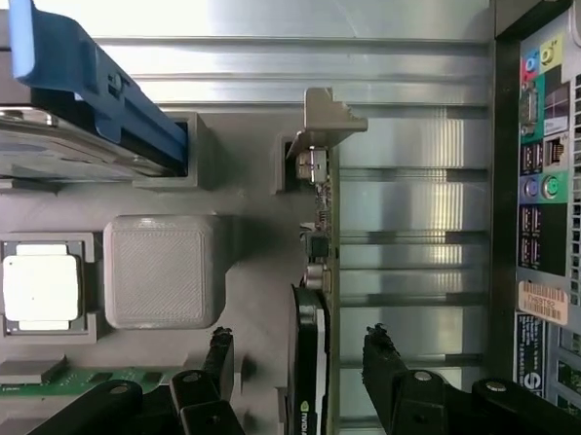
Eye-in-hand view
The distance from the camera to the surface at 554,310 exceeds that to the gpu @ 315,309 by 0.04 m.
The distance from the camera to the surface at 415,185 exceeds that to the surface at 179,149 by 0.06 m.
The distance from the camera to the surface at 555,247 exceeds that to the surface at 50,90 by 0.11 m.
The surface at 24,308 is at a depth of 0.21 m.
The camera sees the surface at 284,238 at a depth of 0.23 m.
